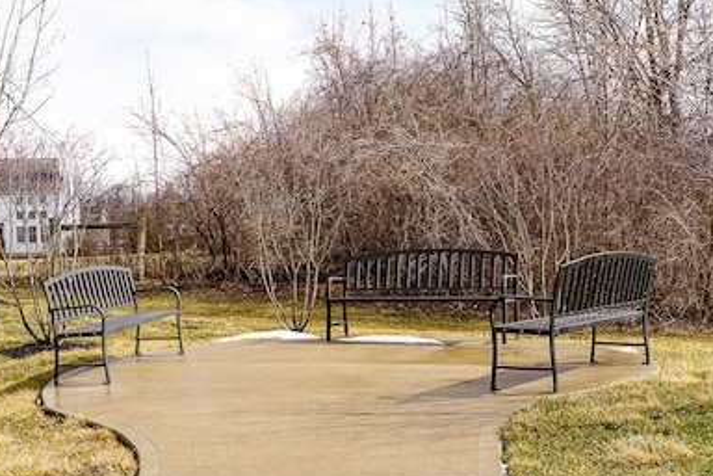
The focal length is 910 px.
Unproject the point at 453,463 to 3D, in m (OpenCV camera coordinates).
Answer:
(0.50, 1.16, 4.72)

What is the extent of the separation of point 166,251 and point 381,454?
1787 cm

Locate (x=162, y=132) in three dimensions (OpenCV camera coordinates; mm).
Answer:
(-4719, -2552, 22000)

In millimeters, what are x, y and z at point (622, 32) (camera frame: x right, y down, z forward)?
(5250, -4056, 18455)

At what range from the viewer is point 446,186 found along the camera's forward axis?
15832 millimetres

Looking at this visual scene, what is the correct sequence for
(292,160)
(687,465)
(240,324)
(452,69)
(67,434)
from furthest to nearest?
(452,69) > (292,160) > (240,324) > (67,434) > (687,465)

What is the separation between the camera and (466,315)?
16.4m

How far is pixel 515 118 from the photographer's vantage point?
16.7 meters

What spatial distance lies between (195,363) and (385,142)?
9660 mm

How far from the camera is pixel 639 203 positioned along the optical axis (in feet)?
49.1

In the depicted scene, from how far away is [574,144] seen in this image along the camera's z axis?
15.0 metres

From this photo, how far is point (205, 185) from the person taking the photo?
21375 millimetres

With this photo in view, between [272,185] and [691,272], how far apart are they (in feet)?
22.0

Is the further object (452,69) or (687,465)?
(452,69)

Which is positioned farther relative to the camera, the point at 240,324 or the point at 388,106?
the point at 388,106

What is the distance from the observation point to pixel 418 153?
16371 mm

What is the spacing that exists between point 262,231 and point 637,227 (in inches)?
235

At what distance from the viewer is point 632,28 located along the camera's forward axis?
18.7m

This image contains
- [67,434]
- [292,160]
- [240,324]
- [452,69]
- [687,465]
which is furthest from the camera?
[452,69]

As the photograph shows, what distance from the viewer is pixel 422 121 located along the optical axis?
58.4ft

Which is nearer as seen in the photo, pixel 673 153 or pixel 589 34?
pixel 673 153

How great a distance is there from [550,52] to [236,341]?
11.3 meters

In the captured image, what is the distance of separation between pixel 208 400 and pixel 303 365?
5.18ft
